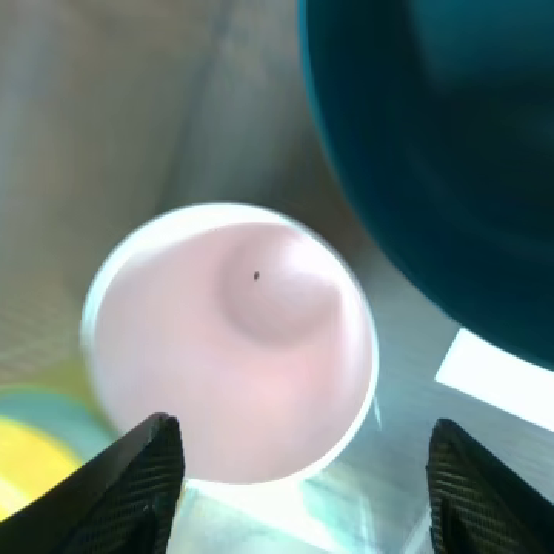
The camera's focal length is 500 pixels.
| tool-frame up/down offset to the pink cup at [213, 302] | down: 23 millimeters |
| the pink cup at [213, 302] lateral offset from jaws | left: 35 millimeters |
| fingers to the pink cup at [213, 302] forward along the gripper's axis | 107 millimeters |
